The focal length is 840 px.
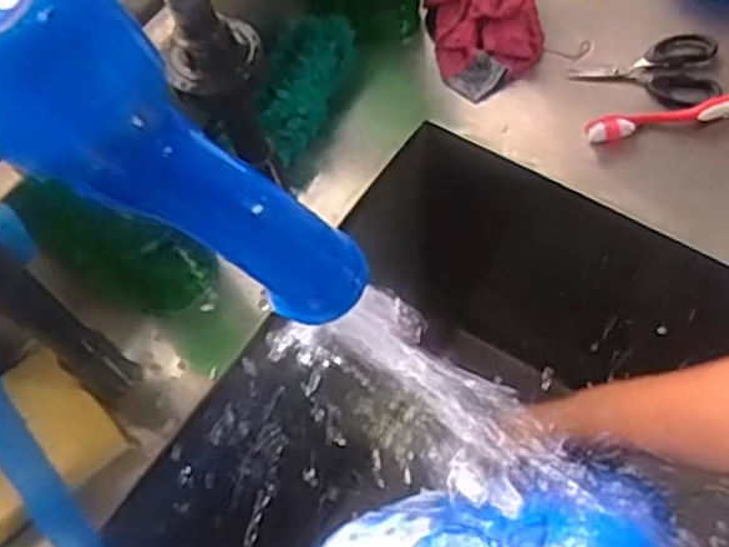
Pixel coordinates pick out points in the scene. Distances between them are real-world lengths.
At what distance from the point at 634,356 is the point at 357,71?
1.229 feet

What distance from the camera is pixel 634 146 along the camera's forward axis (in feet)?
1.84

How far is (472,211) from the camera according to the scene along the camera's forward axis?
2.423 ft

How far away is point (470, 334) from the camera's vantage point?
87.4 cm

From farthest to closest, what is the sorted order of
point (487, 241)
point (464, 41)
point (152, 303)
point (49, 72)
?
point (487, 241) → point (464, 41) → point (152, 303) → point (49, 72)

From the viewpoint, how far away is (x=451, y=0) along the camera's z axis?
2.008ft

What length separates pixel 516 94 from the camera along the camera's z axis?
604mm

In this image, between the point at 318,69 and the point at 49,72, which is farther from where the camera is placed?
the point at 318,69

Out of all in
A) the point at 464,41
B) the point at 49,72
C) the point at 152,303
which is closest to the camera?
the point at 49,72

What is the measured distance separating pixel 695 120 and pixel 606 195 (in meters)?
0.09

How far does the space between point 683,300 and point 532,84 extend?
0.25 metres

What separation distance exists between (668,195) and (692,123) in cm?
5.9

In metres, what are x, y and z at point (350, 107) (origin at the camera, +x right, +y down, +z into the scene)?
(-0.010, -0.127, 0.645)

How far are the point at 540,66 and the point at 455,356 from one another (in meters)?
0.35

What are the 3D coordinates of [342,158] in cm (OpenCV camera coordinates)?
(-1.6, -8.6, 63.3)

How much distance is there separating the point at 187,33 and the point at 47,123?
314mm

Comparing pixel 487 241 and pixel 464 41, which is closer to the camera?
pixel 464 41

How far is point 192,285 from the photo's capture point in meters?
0.56

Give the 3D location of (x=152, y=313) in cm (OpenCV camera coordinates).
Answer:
(-13.0, 2.4, 55.9)

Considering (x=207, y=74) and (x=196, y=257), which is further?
(x=196, y=257)

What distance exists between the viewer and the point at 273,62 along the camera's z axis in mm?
598

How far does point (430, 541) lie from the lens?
0.32 meters

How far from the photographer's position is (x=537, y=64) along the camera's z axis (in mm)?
611
